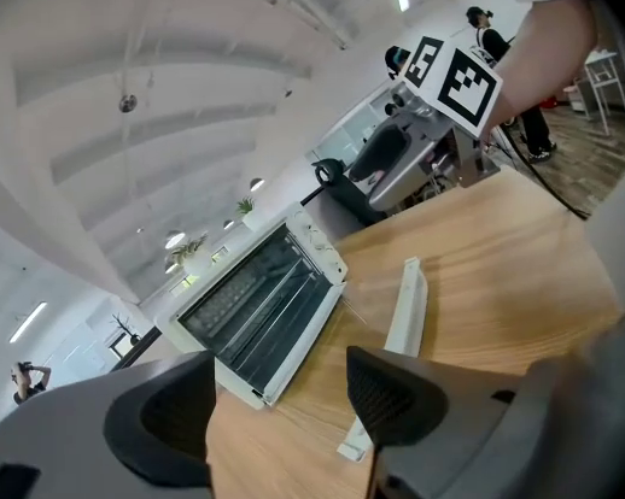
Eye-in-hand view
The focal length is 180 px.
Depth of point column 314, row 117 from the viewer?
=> 4.34 meters
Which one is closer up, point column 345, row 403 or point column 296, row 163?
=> point column 345, row 403
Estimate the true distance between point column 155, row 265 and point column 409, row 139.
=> 6.23 meters
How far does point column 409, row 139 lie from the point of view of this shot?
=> 0.17 meters
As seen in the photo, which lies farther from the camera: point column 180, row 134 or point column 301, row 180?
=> point column 301, row 180
